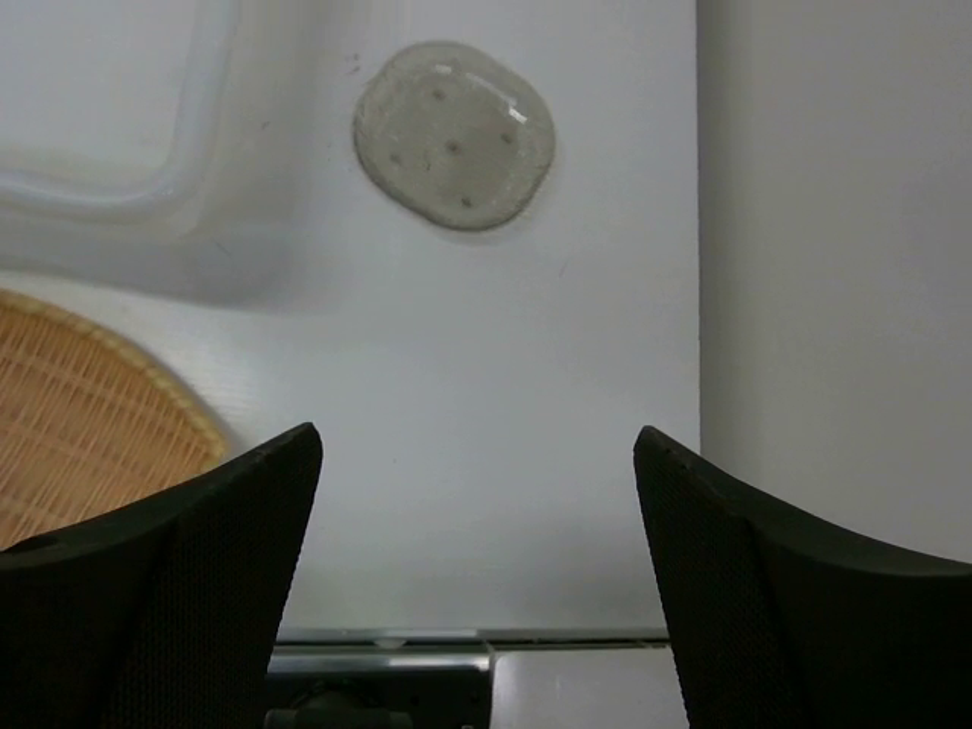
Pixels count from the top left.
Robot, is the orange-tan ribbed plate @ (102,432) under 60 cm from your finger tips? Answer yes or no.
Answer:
Yes
